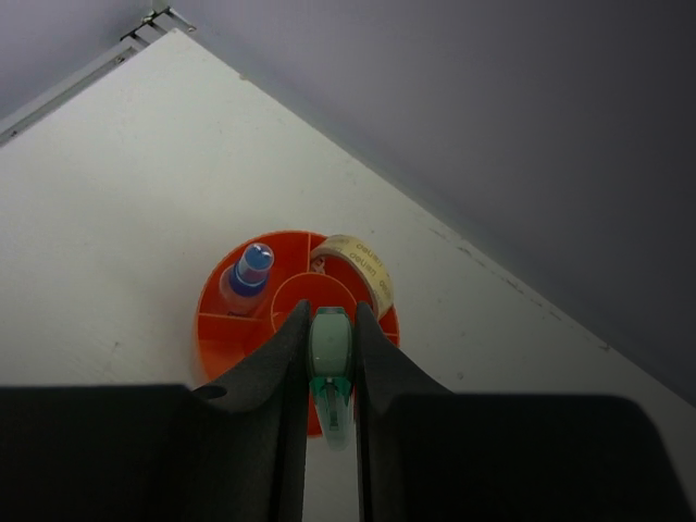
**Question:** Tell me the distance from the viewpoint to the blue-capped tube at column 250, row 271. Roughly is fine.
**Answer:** ~0.24m

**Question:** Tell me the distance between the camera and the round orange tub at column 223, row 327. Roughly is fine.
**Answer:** ~0.29m

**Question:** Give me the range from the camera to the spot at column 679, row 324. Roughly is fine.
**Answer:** ~0.52m

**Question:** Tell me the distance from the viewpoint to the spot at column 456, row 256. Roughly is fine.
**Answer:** ~0.51m

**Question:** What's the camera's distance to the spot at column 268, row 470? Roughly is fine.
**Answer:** ~0.08m

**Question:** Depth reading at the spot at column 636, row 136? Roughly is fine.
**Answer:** ~0.37m

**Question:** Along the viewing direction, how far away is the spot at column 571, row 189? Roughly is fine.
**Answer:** ~0.44m

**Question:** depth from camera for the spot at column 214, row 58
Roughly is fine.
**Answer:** ~0.48m

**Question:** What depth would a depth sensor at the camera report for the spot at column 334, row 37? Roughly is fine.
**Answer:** ~0.43m

